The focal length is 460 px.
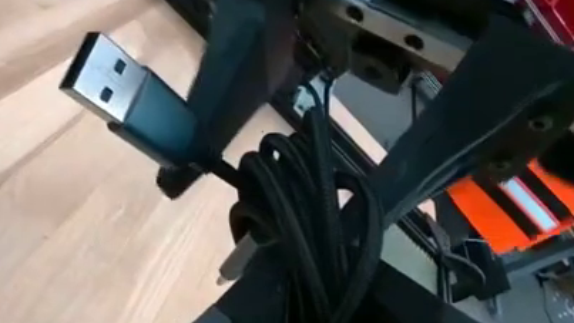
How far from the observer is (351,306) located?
81 millimetres

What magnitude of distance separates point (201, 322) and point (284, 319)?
20mm

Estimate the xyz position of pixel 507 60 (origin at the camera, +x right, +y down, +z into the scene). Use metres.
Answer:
(0.051, -0.023, 0.111)

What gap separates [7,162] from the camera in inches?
12.03

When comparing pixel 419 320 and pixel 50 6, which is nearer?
pixel 419 320

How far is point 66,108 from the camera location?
367mm

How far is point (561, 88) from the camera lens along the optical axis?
0.366 ft

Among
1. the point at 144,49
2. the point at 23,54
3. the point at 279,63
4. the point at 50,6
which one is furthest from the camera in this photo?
the point at 144,49

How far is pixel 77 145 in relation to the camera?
13.99 inches

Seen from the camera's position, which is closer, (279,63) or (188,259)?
(279,63)

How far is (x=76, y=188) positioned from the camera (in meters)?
0.333

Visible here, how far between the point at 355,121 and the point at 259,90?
2.100ft

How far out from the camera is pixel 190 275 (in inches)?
14.36

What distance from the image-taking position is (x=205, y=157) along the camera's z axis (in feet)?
0.405

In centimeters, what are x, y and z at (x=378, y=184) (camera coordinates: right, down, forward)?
(2.1, 0.5, 11.0)

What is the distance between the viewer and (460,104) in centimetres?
11.3

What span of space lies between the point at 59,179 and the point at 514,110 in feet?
1.011

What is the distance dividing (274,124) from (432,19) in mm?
449

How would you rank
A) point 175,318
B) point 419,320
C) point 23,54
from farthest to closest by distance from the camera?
point 23,54
point 175,318
point 419,320

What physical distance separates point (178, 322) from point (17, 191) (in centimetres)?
14.5

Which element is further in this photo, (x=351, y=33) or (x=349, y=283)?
(x=351, y=33)

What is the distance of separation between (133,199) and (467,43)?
0.966ft

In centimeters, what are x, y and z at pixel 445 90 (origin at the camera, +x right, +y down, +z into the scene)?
(3.8, -1.7, 11.4)
